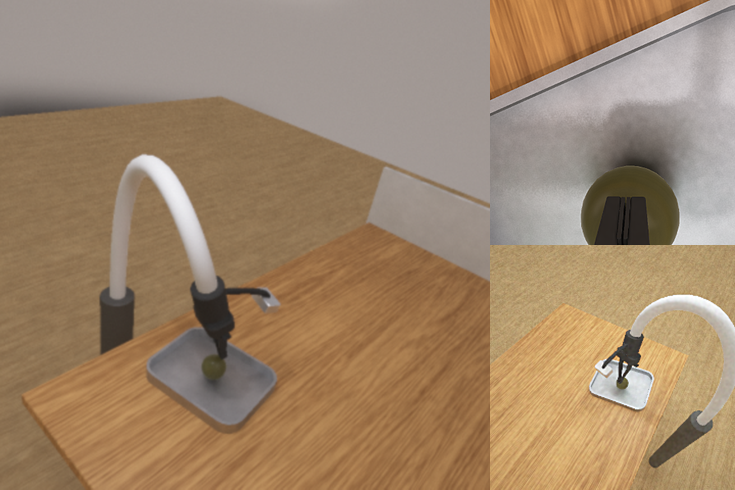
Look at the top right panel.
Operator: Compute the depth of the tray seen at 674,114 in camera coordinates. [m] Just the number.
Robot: 0.194
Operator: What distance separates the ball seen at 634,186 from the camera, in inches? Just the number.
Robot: 6.4
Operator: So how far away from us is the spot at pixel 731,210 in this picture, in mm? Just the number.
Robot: 200
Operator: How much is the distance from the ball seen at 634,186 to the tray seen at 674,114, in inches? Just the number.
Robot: 2.2
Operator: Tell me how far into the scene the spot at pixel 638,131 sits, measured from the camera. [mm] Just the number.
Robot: 200
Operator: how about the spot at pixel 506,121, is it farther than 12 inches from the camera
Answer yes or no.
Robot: no
